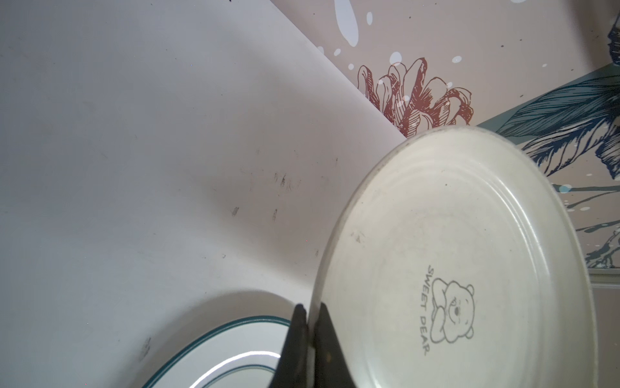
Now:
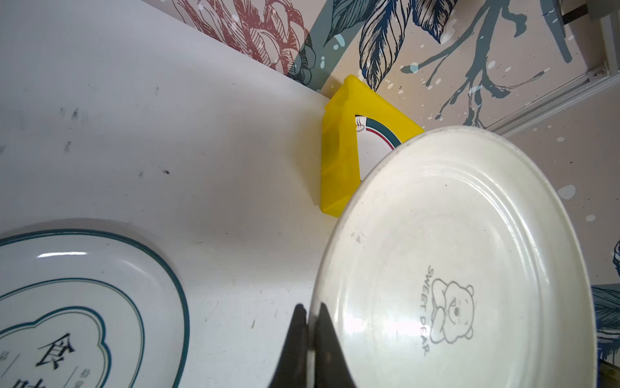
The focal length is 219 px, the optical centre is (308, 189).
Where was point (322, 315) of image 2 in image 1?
on the gripper
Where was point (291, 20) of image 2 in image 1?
[459, 114]
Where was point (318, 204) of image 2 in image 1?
hidden
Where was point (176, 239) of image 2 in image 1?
hidden
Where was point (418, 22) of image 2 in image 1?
[601, 155]
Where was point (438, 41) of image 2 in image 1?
[612, 176]
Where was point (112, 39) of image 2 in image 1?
[314, 104]
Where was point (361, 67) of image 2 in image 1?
hidden
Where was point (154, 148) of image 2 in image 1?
[328, 225]
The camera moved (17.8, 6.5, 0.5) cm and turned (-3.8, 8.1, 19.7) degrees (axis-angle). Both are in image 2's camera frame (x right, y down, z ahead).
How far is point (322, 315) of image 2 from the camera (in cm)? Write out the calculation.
In image 1: it moves with the camera, so can't triangulate
Depth by eye ≈ 8.4 cm
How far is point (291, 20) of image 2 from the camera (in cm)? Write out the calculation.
In image 1: (459, 114)
Lens distortion: small, but non-square pixels can throw off triangulation
Depth by eye ≈ 39.2 cm
